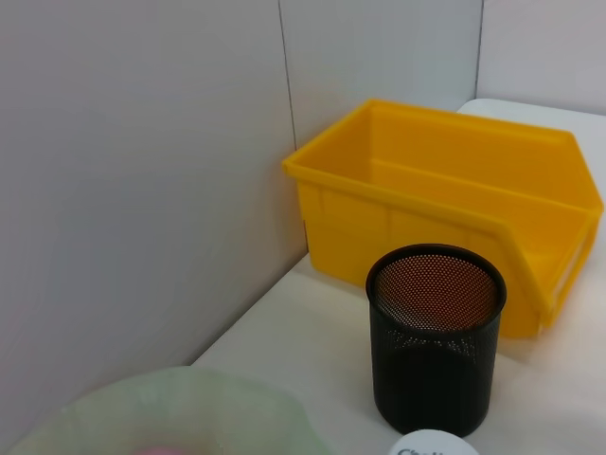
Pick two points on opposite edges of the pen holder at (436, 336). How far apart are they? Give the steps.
True size ≈ 7.4 cm
Edges: (371, 335), (496, 343)
Size in pixels = √((496 - 371)² + (343 - 335)²) = 125 px
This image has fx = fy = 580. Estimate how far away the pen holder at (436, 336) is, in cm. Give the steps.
Distance from the camera = focal length · true size / size in pixels = 580 · 7.4 / 125 = 34.3 cm
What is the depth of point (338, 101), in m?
0.538
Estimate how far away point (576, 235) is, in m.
0.471
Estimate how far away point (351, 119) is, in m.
0.516
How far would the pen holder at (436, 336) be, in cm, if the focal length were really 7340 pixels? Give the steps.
Distance from the camera = focal length · true size / size in pixels = 7340 · 7.4 / 125 = 434.5 cm
